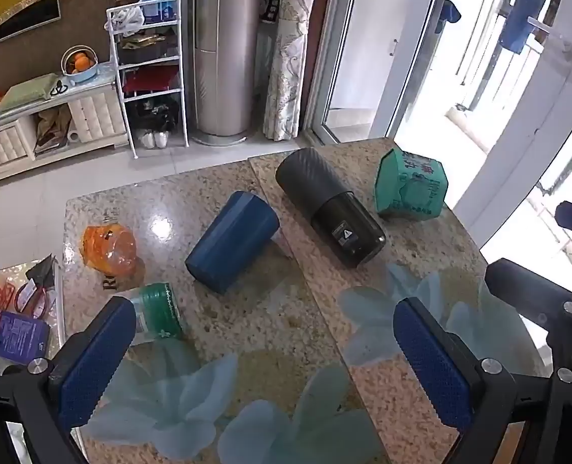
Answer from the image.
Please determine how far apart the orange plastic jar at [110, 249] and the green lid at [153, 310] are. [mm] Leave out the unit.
105

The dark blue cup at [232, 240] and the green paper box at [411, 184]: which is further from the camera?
green paper box

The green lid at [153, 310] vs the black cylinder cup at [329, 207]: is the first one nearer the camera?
yes

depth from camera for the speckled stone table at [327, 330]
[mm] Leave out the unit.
375

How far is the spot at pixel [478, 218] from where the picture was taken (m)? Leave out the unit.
0.948

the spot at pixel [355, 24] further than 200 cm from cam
no

